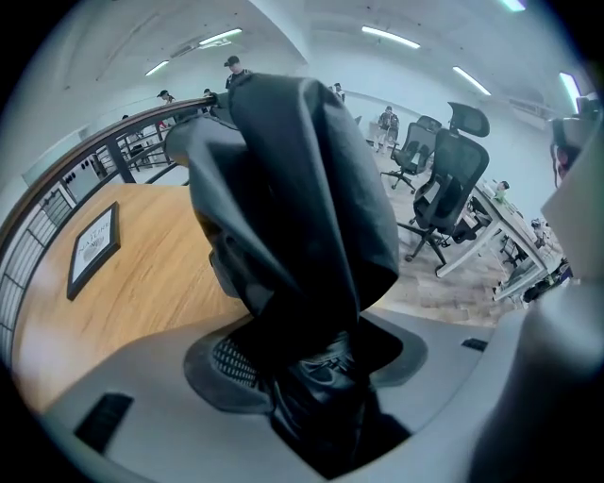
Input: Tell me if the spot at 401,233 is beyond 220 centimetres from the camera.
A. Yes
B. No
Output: B. No
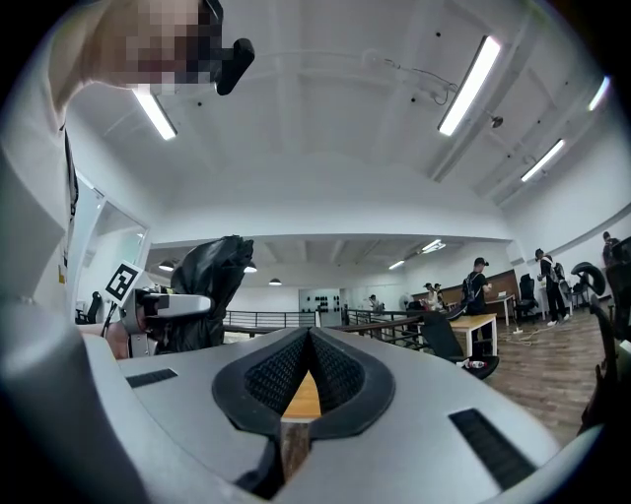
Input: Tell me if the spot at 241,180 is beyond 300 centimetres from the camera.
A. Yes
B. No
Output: B. No
